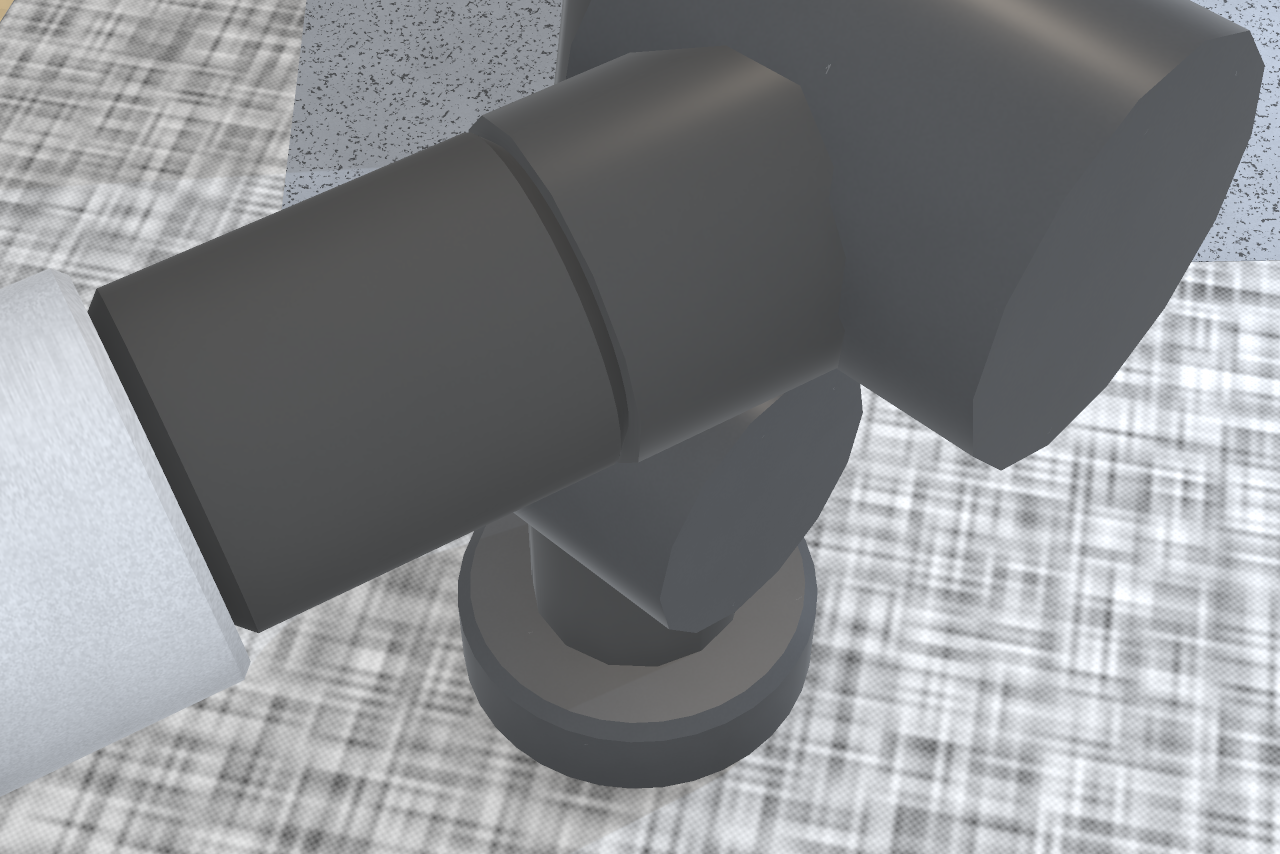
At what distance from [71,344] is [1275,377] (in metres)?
0.516

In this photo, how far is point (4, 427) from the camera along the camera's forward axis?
28.8cm

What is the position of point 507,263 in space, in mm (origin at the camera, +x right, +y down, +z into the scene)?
(-20, -25, 310)

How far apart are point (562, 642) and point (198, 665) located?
0.297 meters

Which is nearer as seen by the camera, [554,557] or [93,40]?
[554,557]

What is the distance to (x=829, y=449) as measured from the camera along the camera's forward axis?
54.9 centimetres

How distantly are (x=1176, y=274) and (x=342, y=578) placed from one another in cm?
16.2

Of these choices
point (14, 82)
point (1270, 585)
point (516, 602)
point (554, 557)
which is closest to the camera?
point (554, 557)

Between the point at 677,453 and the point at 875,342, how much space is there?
0.176m

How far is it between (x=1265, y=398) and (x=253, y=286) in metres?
0.484

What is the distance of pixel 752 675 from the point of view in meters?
0.591

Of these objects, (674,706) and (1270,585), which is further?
(1270,585)

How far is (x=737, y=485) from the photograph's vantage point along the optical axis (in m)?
0.512

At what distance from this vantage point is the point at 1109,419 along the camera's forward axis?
0.698 m

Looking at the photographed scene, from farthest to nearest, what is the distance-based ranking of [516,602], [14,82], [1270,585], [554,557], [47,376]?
1. [14,82]
2. [1270,585]
3. [516,602]
4. [554,557]
5. [47,376]

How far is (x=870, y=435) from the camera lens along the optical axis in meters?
0.693

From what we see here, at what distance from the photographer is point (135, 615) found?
29.4 cm

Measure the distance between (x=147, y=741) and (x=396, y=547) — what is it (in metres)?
0.327

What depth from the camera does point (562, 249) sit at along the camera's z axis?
0.313 meters

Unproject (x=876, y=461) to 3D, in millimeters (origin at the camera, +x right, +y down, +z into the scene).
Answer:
(80, 12, 686)

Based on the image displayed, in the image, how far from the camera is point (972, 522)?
2.197 feet

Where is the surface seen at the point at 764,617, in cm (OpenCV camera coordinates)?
(3.7, 5.7, 60.3)

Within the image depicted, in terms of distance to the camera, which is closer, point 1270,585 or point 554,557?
point 554,557
